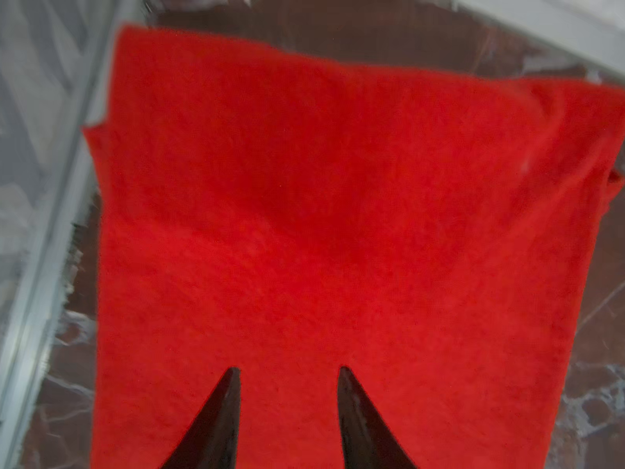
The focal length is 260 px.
Which would the camera see as farther away: the surface at (438, 55) or the surface at (299, 202)? Answer in JSON.
Answer: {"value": "surface at (438, 55)"}
What distance is the surface at (170, 305) from the camera at (inches)? Answer in JSON.
Answer: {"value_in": 5.2}
Who's farther from the camera here, the surface at (315, 147) or the surface at (530, 19)? Answer in JSON.
Answer: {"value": "surface at (530, 19)"}
How far is the surface at (393, 421) from where the picture was taken (inches)? Answer in JSON.
Answer: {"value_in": 5.7}
From this vantage point, how far off is the surface at (287, 272) (inches)? Answer in JSON.
Answer: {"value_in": 5.3}
